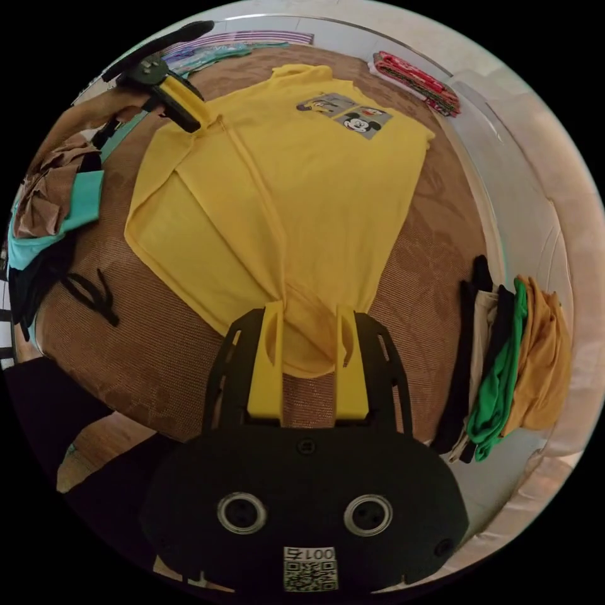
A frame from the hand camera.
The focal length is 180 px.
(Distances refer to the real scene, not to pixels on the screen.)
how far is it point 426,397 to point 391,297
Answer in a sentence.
Measured in 3D, the distance from point 426,397 to point 391,297 is 19.5 centimetres.
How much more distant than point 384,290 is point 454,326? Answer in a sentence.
The difference in camera distance, point 454,326 minus point 384,290, is 4.1 centimetres.
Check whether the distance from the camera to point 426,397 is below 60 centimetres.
yes
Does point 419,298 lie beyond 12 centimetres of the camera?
yes
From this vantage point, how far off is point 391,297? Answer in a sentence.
The camera is separated from point 391,297 by 23.0 centimetres.
